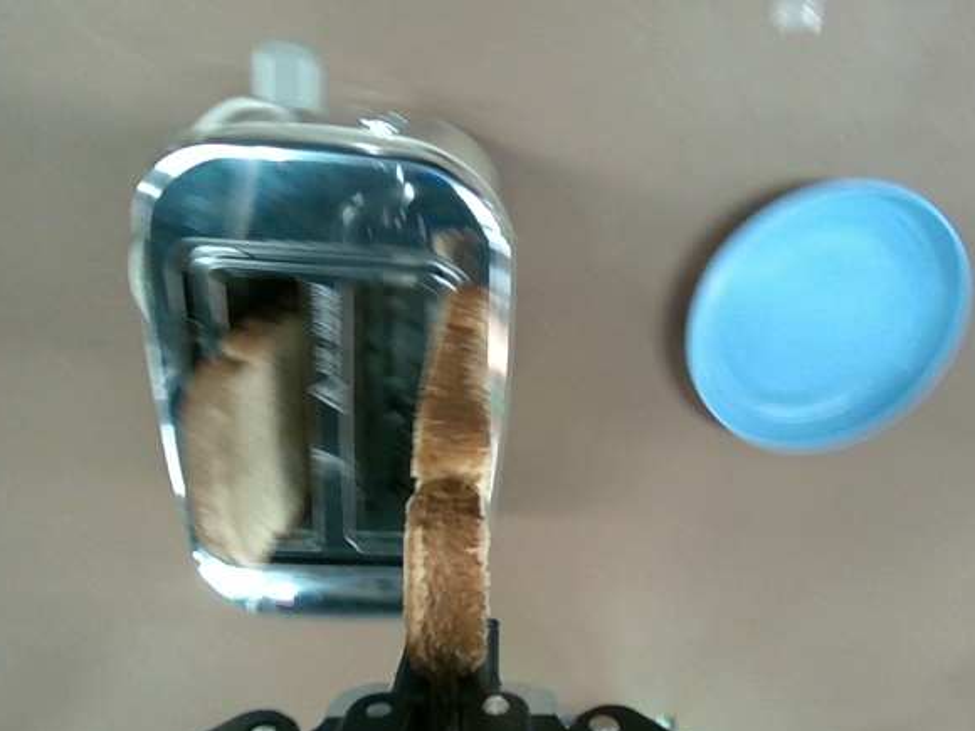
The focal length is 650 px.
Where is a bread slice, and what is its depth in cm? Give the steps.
Location: (242, 407)
Edge pixels: (240, 322), (247, 561)
Size in the image = √((247 − 240)² + (561 − 322)²) = 239 px
Actual size ≈ 10.5 cm
Depth = focal length × actual size / size in the image = 650 × 10.5 / 239 = 28.6 cm
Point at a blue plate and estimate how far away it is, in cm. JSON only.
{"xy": [829, 311], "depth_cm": 47.2}
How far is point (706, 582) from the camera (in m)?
0.596
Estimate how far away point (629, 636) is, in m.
0.623
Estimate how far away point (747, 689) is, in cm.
66.7
